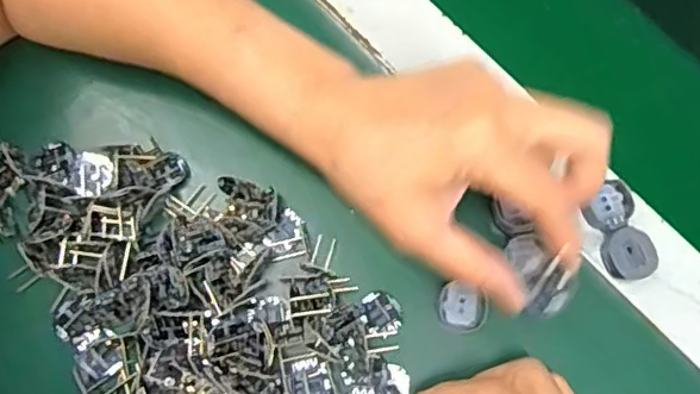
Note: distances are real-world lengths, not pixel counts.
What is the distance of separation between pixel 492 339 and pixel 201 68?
0.209m

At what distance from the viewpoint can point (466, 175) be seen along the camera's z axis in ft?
0.927

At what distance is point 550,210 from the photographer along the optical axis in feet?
0.952

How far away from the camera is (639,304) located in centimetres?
36.3

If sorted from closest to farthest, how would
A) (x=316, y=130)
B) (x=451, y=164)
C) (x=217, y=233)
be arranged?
(x=451, y=164)
(x=316, y=130)
(x=217, y=233)

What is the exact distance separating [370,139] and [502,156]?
58mm

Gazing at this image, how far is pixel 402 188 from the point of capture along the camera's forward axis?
0.946 feet

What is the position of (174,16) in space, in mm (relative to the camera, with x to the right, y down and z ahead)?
(-82, -85, 316)

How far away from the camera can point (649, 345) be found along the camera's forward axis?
36.2cm

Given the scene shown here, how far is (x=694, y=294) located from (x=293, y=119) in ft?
0.788

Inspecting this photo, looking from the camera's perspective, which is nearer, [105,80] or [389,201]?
[389,201]

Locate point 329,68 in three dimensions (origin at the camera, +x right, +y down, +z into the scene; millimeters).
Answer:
(-10, -61, 318)

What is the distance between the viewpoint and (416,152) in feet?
0.926

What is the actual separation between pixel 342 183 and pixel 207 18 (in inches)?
4.04

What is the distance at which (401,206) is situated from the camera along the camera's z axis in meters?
0.294

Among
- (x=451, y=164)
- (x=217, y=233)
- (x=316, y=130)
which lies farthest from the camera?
(x=217, y=233)

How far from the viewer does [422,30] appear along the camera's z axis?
0.392m

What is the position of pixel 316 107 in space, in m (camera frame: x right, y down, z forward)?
(-0.016, -0.041, 0.308)

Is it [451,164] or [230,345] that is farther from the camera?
[230,345]

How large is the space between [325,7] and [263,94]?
0.355 ft

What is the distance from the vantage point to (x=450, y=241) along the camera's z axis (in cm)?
30.1

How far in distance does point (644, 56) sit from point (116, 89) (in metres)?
0.319

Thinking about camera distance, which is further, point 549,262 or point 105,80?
point 105,80
